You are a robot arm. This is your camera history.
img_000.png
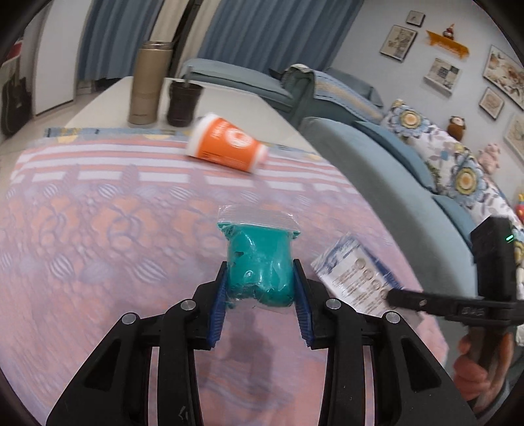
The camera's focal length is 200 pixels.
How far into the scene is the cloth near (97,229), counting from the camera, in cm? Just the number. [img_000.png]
16.4

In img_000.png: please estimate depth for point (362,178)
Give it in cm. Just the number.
76.7

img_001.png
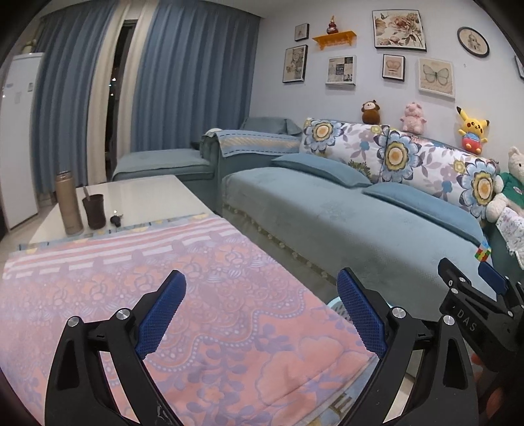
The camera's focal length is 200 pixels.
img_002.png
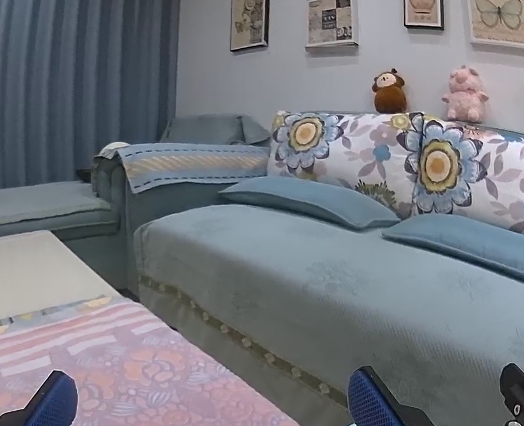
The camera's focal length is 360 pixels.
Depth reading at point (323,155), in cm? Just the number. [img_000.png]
97.1

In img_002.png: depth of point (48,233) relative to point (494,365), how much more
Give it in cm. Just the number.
59.5

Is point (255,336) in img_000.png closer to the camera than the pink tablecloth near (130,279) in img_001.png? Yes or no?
Yes.

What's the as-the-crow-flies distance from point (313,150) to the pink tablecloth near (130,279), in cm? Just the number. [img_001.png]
134.1

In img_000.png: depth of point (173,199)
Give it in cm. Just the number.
23.6

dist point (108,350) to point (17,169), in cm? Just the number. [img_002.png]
207.7

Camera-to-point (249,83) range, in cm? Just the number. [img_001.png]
230.3

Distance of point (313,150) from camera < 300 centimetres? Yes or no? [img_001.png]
Yes.

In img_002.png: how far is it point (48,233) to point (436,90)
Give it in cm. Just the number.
158.5

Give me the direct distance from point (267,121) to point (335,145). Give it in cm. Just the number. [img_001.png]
107.5

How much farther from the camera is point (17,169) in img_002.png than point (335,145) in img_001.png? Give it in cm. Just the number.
72.4

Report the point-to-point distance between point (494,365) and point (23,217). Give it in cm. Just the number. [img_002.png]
144.3

